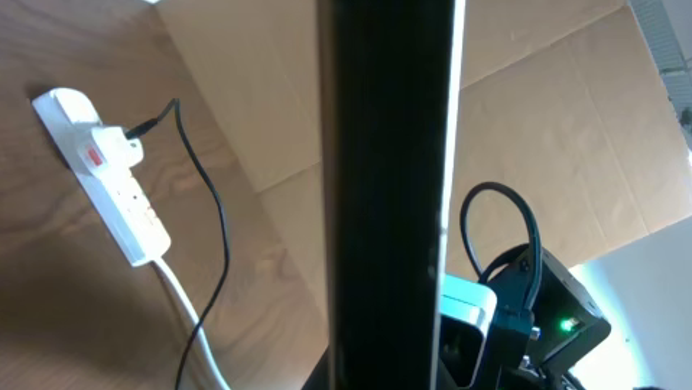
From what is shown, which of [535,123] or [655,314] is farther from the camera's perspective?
[655,314]

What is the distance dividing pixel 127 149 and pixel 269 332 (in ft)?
1.21

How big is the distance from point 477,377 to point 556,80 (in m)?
0.76

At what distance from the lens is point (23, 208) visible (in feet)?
1.45

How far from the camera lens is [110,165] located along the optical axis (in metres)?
0.50

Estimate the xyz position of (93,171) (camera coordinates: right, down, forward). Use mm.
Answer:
(-258, -24, 500)

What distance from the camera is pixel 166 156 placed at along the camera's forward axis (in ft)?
2.33

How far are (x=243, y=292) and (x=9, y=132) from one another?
37.6 centimetres

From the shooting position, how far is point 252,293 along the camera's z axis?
0.76 meters

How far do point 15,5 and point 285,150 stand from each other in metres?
0.48

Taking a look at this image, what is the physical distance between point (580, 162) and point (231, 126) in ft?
2.19

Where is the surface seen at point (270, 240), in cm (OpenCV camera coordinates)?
(-14.4, 8.9, 92.7)

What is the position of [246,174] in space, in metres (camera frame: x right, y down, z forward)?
(-0.197, -0.042, 0.959)

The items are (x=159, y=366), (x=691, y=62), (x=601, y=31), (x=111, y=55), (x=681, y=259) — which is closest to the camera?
(x=159, y=366)

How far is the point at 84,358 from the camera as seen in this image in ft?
1.39

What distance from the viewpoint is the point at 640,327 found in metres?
3.37

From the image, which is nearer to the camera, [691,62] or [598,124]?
[598,124]

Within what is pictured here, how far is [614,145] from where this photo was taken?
82.1 cm

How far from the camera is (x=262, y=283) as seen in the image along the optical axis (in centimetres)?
80.3

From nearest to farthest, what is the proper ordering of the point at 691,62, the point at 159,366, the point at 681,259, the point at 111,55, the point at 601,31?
the point at 159,366, the point at 111,55, the point at 601,31, the point at 691,62, the point at 681,259

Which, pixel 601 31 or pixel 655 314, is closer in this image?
pixel 601 31

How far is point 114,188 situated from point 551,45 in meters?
0.73

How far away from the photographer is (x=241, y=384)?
0.62m
